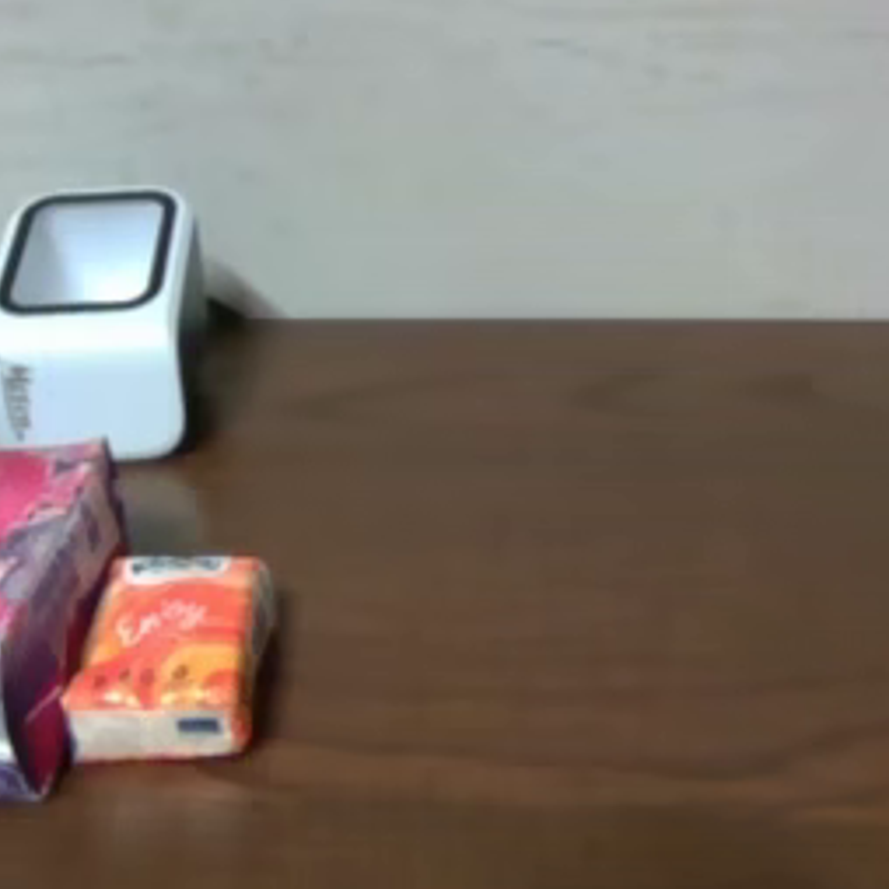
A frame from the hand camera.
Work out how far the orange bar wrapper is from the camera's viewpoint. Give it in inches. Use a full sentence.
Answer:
Seen from the camera, the orange bar wrapper lies at a depth of 13.5 inches.
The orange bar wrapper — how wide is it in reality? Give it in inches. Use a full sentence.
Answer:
A grasp on the orange bar wrapper requires a jaw opening of about 2.0 inches.
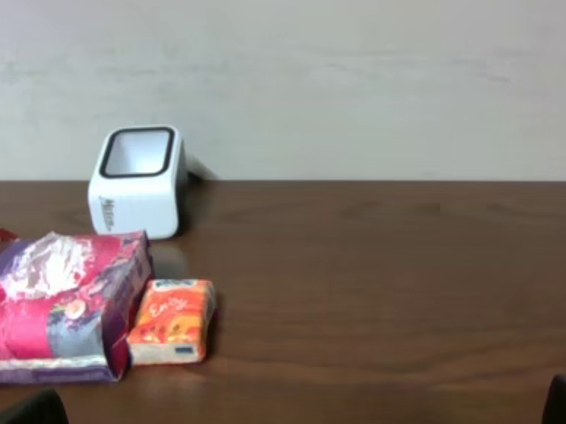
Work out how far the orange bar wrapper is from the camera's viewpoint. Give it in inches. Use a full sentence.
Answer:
Seen from the camera, the orange bar wrapper lies at a depth of 13.5 inches.
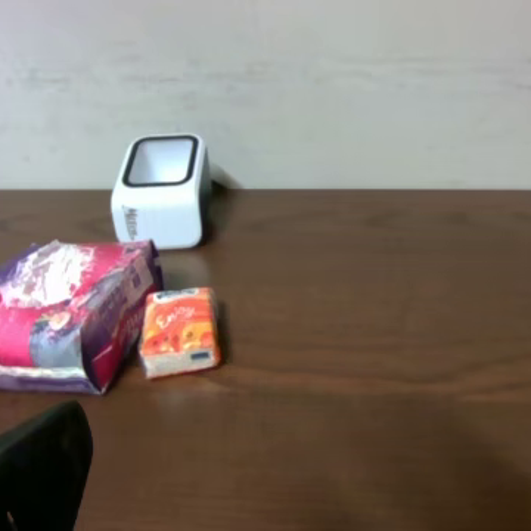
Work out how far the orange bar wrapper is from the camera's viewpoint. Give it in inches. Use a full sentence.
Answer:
Seen from the camera, the orange bar wrapper lies at a depth of 12.7 inches.
